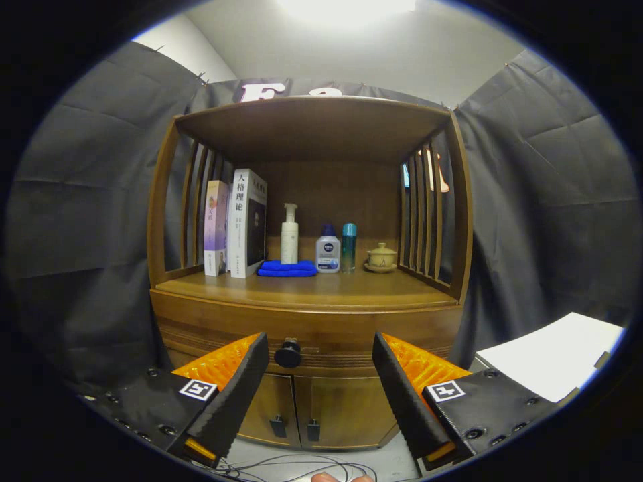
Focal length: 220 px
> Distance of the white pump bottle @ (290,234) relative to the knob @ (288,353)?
14.1 in
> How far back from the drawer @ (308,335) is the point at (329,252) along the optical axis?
9.7 in
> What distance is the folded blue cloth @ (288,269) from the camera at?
19.2 in
